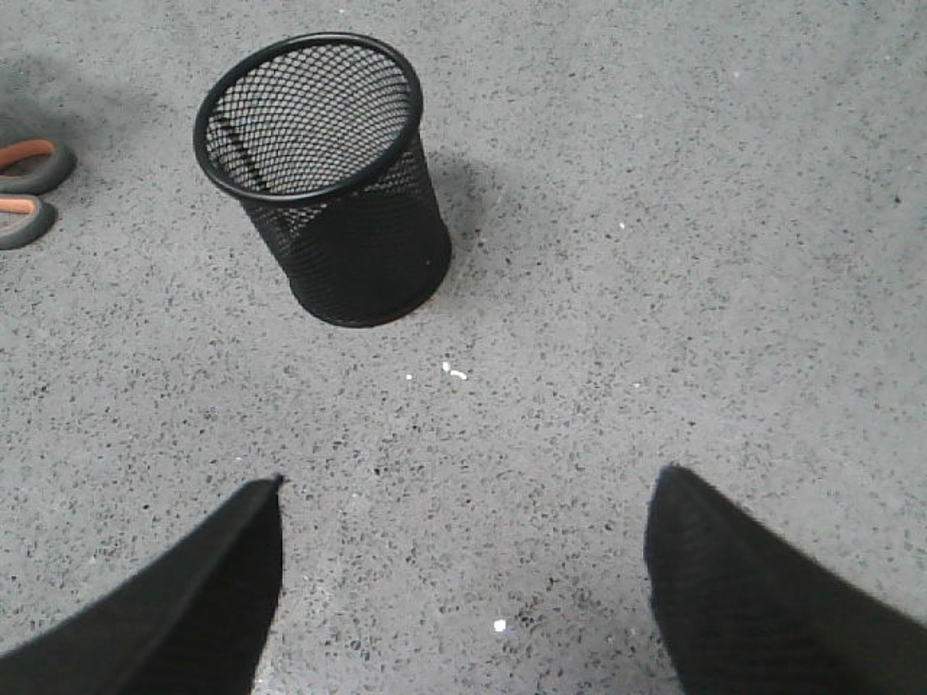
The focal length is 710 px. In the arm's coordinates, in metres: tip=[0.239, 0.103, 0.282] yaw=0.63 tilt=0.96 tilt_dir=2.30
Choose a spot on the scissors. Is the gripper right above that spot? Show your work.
Scissors: at (21, 144)
Spot straight below the gripper: (544, 677)
Gap right in the image ≈ -0.280 m
Gap up in the image ≈ 0.295 m
Image right, in the arm's axes = (cos(yaw), sin(yaw)) = (cos(0.63), sin(0.63)) = (0.808, 0.589)
Image up, in the arm's axes = (-sin(yaw), cos(yaw)) = (-0.589, 0.808)
Move = gap right × image right + gap up × image up = -0.280 × (0.808, 0.589) + 0.295 × (-0.589, 0.808) = (-0.400, 0.073) m
Goal = tip + move = (0.239, 0.103) + (-0.400, 0.073) = (-0.161, 0.176) m
Length of the move = √((-0.400)² + 0.073²) = 0.407 m
Lined up (within 0.02 m)? 0.407 ≥ 0.02, so no
